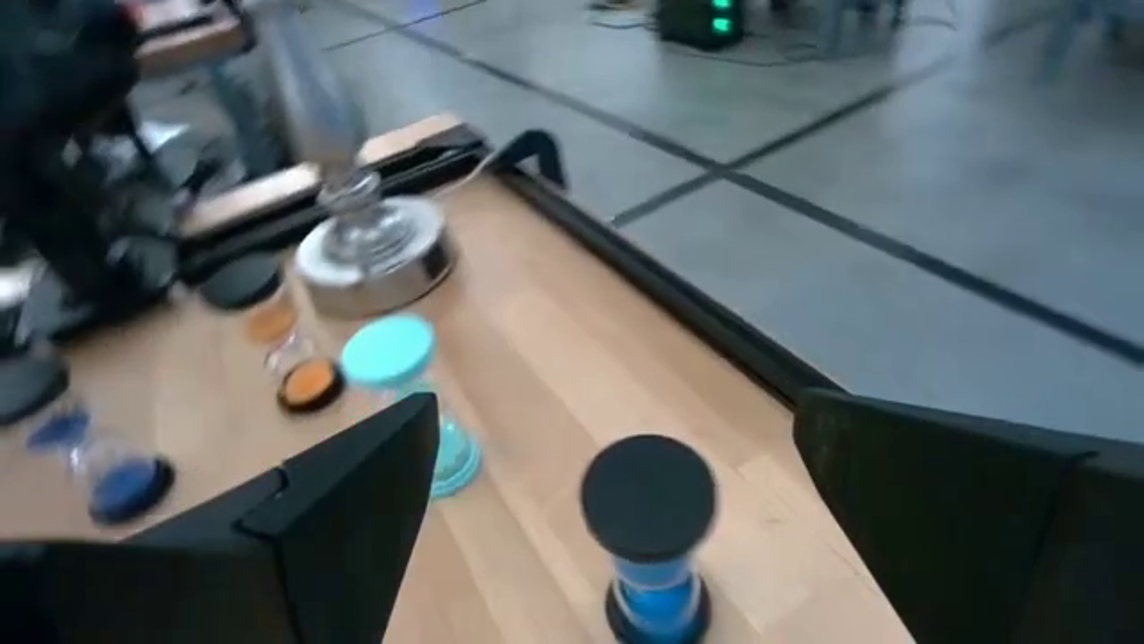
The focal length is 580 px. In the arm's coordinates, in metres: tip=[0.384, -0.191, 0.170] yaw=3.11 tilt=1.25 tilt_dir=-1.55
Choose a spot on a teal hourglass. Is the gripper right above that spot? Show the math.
Teal hourglass: pixel (390, 349)
Spot straight below the gripper: below the picture
Gap right in the picture ≈ -0.111 m
Gap up in the picture ≈ 0.130 m
Picture right, in the arm's axes = (cos(yaw), sin(yaw)) = (cos(3.11), sin(3.11)) = (-1.000, 0.032)
Picture up, in the arm's axes = (-sin(yaw), cos(yaw)) = (-0.032, -1.000)
Move = gap right * picture right + gap up * picture up = -0.111 * (-1.000, 0.032) + 0.130 * (-0.032, -1.000) = (0.107, -0.134) m
Target = tip + move = (0.384, -0.191) + (0.107, -0.134) = (0.491, -0.325) m
Length of the move = sqrt(0.107^2 + (-0.134)^2) = 0.171 m
Lined up (within 0.02 m)? 0.171 >= 0.02, so no
